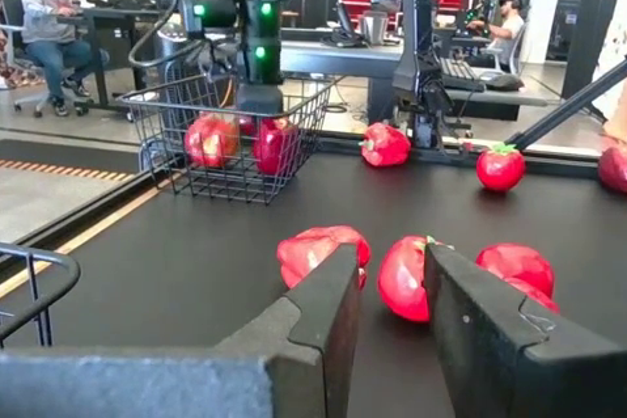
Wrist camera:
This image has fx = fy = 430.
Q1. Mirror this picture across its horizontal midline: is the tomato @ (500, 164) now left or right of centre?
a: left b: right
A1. b

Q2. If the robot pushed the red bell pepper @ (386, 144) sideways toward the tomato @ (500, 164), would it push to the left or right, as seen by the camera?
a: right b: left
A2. a

